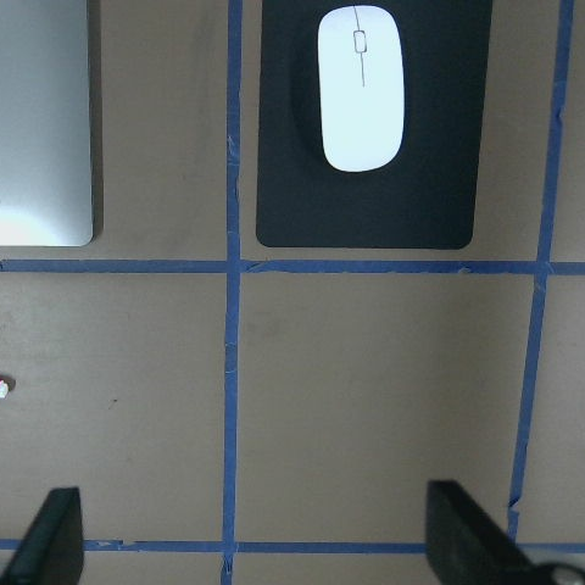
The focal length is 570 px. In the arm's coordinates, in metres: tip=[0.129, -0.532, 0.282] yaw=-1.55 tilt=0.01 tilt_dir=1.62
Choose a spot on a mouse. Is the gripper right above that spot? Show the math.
Mouse: pixel (360, 85)
Spot straight below the gripper: (228, 325)
Error right in the image ≈ 0.093 m
Error up in the image ≈ 0.172 m
Image right, in the arm's axes = (cos(yaw), sin(yaw)) = (cos(-1.55), sin(-1.55)) = (0.021, -1.000)
Image up, in the arm's axes = (-sin(yaw), cos(yaw)) = (1.000, 0.021)
Move = error right * image right + error up * image up = 0.093 * (0.021, -1.000) + 0.172 * (1.000, 0.021) = (0.174, -0.089) m
Target = tip + move = (0.129, -0.532) + (0.174, -0.089) = (0.303, -0.621) m
Length of the move = sqrt(0.174^2 + (-0.089)^2) = 0.195 m
Lined up (within 0.02 m)? 0.195 >= 0.02, so no
